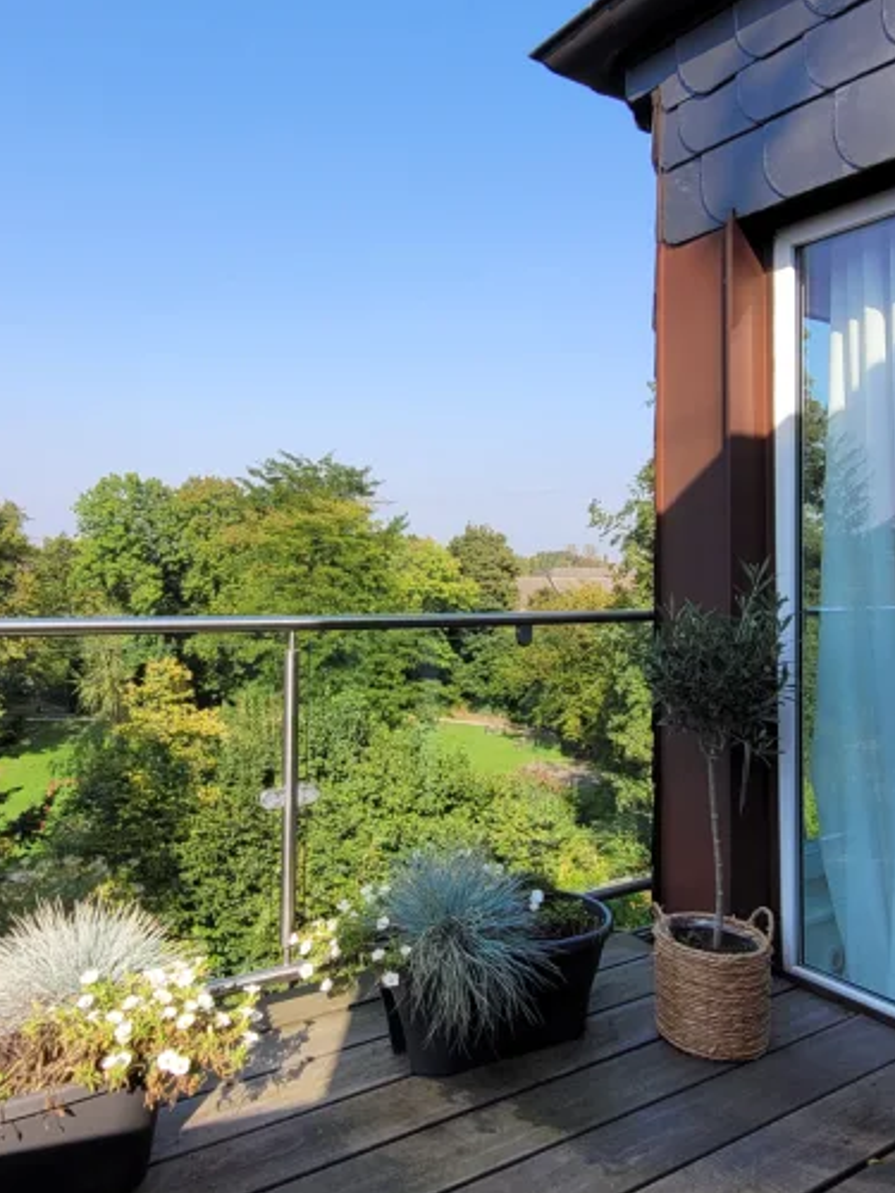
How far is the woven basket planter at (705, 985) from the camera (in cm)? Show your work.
Edge pixels: (712, 914), (713, 1062)
True span ≈ 33.3 cm
Span in the image = √((713 − 712)² + (1062 − 914)²) = 148 px
Focal length ≈ 890 px
Depth = focal length × true span / span in the image = 890 × 33.3 / 148 = 200.2 cm
